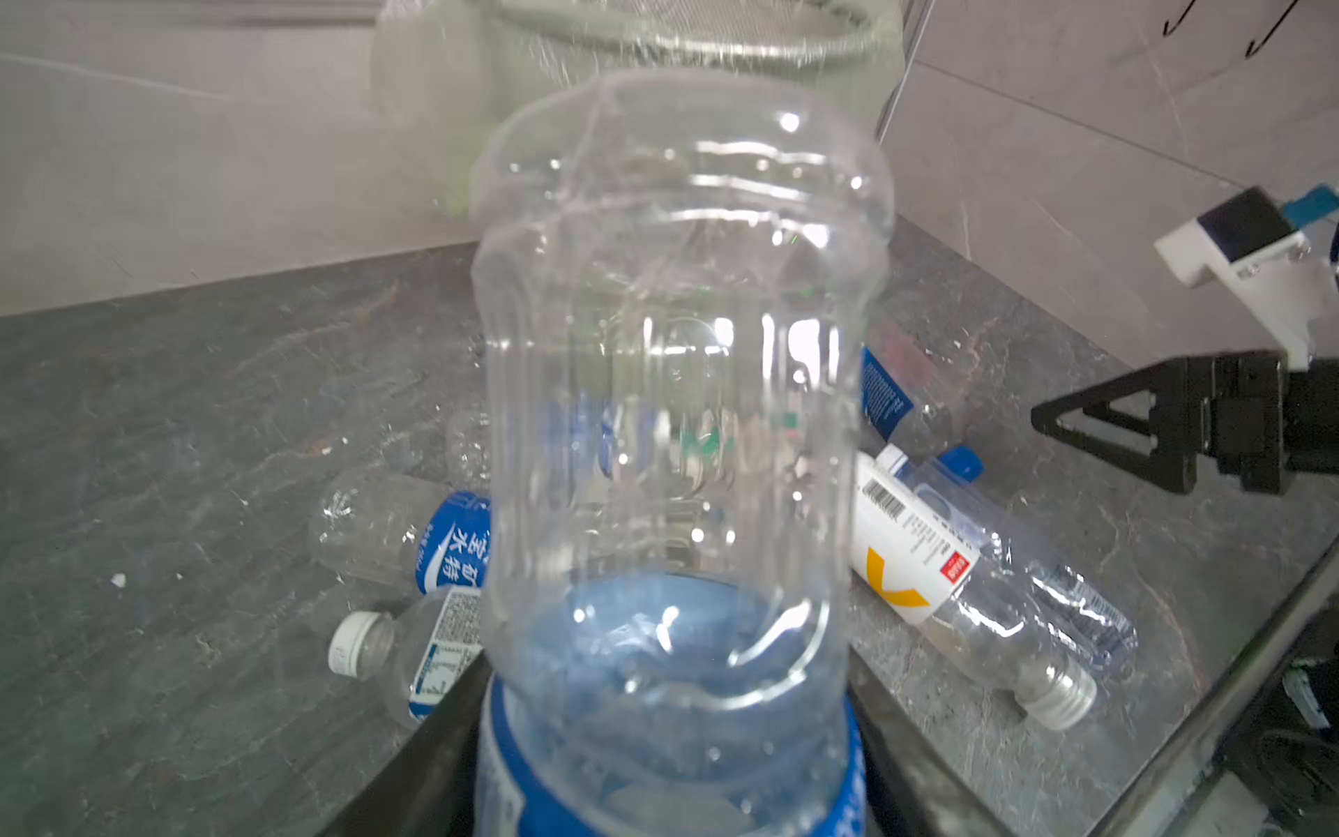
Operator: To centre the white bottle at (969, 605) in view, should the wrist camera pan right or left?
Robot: Right.
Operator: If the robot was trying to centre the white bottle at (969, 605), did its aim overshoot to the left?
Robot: Yes.
